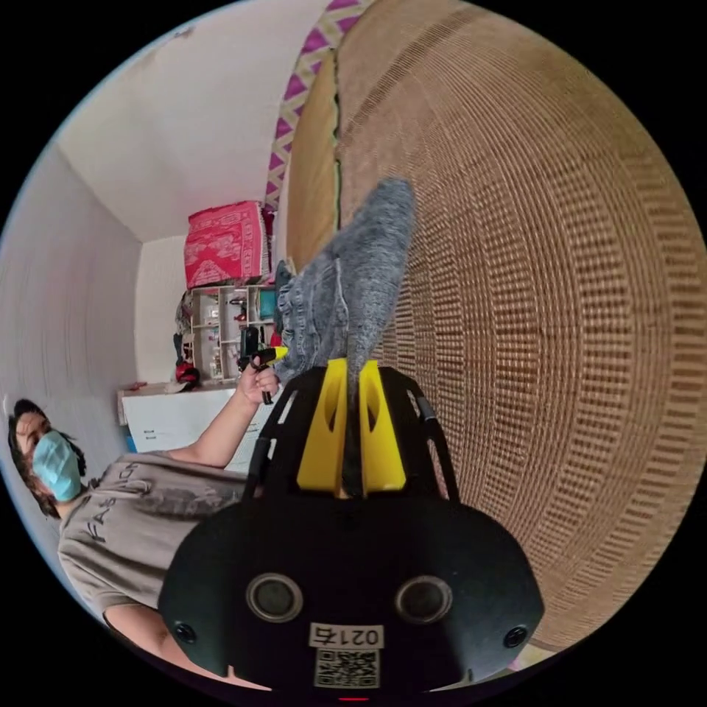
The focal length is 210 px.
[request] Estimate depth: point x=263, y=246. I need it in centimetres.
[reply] 207.8 centimetres.
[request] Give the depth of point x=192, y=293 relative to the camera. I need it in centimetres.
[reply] 227.5 centimetres.
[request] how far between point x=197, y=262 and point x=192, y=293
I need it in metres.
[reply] 0.492 metres.
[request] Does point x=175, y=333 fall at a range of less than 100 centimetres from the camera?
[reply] No.
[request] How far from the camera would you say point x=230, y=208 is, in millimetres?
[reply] 1840 millimetres.
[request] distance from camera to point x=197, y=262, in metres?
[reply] 2.000 metres.
